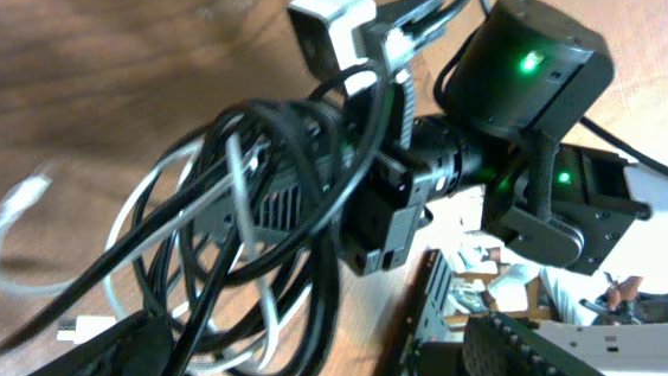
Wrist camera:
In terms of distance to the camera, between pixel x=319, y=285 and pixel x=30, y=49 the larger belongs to pixel x=30, y=49.
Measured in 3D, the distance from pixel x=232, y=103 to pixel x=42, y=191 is 183 millimeters.
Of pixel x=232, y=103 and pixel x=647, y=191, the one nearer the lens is pixel x=647, y=191.
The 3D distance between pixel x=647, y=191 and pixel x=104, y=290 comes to 331 millimeters.
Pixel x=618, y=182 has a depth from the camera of 237 millimeters.
